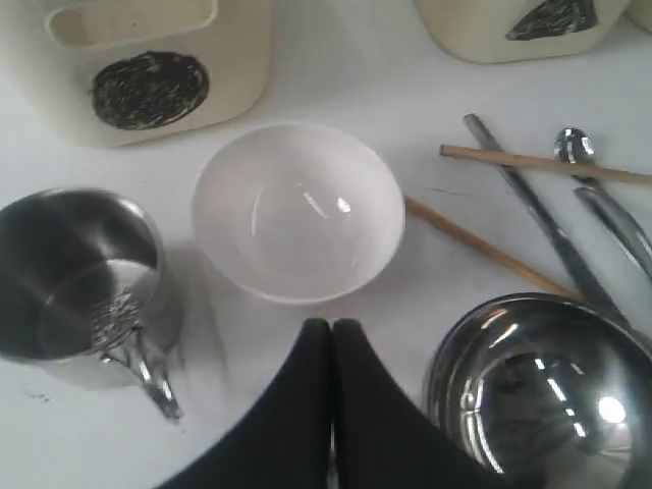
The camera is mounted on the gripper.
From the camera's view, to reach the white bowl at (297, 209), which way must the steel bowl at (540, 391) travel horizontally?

left

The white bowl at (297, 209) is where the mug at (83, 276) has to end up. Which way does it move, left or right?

right

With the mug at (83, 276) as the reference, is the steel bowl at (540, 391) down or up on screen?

down

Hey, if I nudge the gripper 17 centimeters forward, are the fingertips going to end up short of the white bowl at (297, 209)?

yes

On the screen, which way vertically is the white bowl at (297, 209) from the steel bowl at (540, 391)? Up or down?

up

